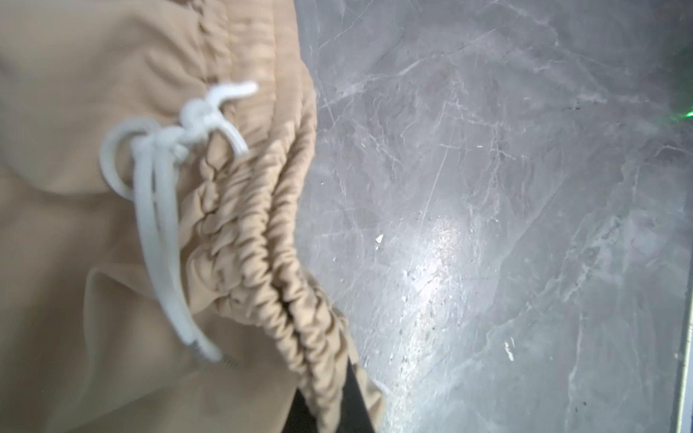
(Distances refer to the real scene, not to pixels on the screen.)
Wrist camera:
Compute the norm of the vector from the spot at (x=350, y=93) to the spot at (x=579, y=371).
24.2cm
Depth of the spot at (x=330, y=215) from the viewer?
16.8cm
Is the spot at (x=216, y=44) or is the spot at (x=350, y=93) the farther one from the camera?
the spot at (x=350, y=93)
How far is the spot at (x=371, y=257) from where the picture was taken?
16.8cm
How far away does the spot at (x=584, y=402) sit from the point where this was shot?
17.6cm
